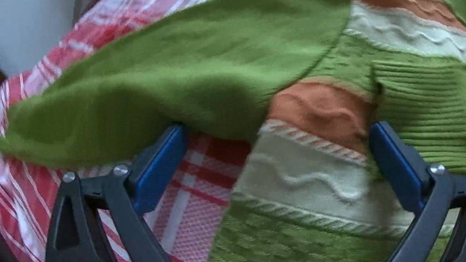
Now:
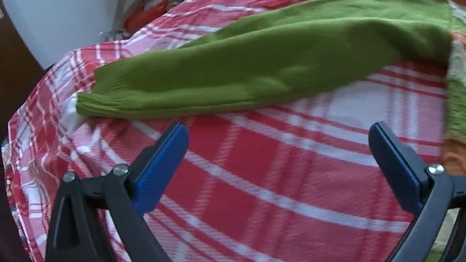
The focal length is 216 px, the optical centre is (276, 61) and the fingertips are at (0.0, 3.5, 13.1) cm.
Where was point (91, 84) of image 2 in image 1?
[7, 121]
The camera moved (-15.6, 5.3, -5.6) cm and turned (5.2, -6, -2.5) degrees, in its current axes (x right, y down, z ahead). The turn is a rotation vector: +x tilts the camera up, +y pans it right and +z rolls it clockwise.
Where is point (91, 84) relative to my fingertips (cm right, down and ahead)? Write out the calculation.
Match in image 1: (7, 121)
Lens distortion: too large to triangulate
Depth by eye ≈ 19.3 cm
Right of the camera ≈ -22.9 cm
Down from the camera ≈ 2.8 cm
From the fingertips = (right, down, depth) − fingertips = (-22.9, 2.8, 19.3) − (0.0, 3.5, 13.1) = (-22.9, -0.7, 6.2) cm
If I closed now, would that point be between the fingertips? no
